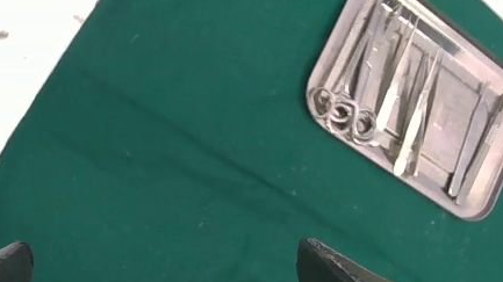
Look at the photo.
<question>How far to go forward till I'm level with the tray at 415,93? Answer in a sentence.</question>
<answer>The forward offset of the tray at 415,93 from the gripper's fingertips along the approach axis is 0.27m.</answer>
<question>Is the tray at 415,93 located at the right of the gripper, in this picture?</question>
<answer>yes</answer>
